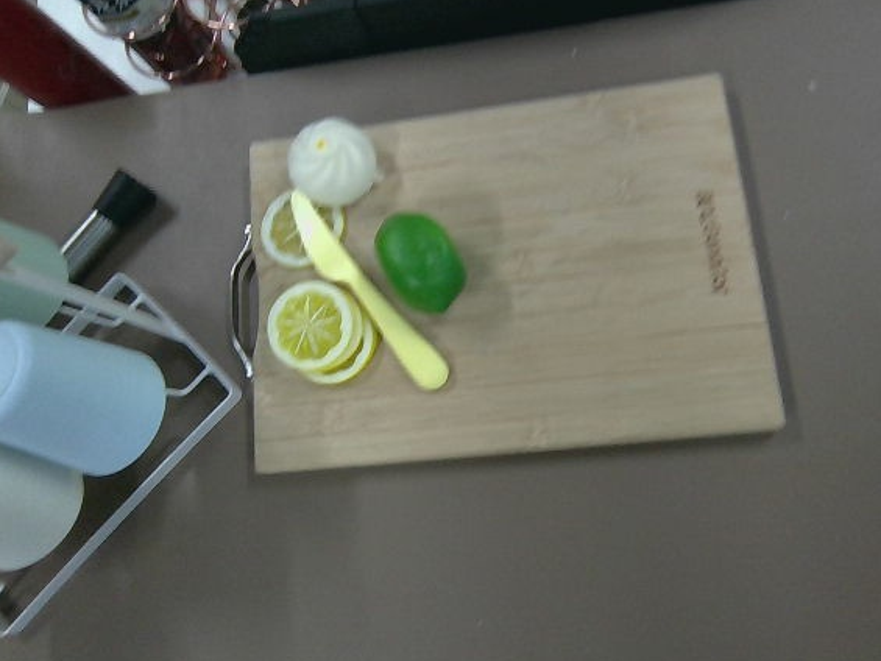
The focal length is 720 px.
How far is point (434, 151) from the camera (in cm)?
49.1
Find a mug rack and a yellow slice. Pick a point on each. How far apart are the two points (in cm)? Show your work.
Mug rack: at (203, 392), depth ≈ 49.8 cm
Yellow slice: at (315, 321), depth ≈ 46.3 cm
Offset across the image ≈ 9.7 cm
Depth offset = 49.8 - 46.3 = 3.5 cm
Total distance = √(offset across the image² + depth offset²) = √(9.7² + 3.5²) = 10.3 cm
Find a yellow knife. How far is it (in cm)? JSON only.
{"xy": [421, 360], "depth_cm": 45.3}
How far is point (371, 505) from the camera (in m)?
0.466
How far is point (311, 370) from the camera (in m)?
0.458
